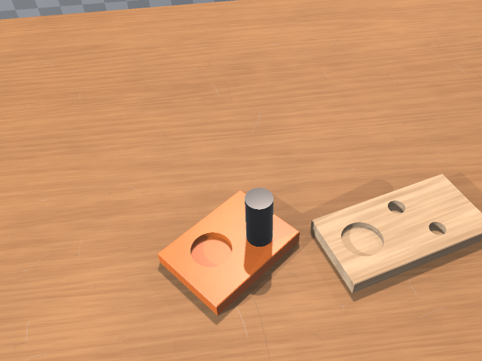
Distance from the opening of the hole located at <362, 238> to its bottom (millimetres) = 3
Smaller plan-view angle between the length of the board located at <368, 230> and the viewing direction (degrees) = 70
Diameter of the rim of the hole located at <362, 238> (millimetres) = 26
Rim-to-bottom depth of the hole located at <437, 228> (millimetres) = 5
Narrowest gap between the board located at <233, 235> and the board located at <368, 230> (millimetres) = 11
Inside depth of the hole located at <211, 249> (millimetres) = 4
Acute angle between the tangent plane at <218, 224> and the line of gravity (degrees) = 90
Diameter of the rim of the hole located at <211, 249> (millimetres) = 26
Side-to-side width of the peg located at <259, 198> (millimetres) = 16
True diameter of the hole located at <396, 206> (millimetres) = 11
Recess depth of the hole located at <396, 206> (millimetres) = 6
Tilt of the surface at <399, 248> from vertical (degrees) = 90
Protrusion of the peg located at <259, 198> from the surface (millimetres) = 35
